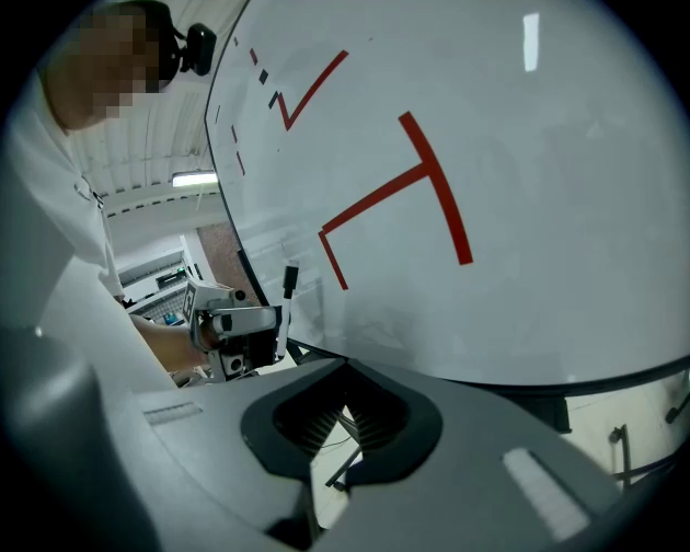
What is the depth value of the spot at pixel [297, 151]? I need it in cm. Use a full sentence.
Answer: The spot at pixel [297, 151] lies at roughly 16.9 cm from the camera.
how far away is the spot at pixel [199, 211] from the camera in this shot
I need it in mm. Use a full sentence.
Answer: Measured from the camera, the spot at pixel [199, 211] is 2128 mm away.
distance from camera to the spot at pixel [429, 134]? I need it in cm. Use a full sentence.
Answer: The spot at pixel [429, 134] has a depth from the camera of 8.6 cm.
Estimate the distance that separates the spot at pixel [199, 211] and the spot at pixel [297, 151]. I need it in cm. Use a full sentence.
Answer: The spot at pixel [199, 211] and the spot at pixel [297, 151] are 318.1 cm apart.
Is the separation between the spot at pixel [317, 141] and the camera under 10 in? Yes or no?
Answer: yes
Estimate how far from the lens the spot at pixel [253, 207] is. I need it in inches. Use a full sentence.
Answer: The range from the camera to the spot at pixel [253, 207] is 11.8 in.
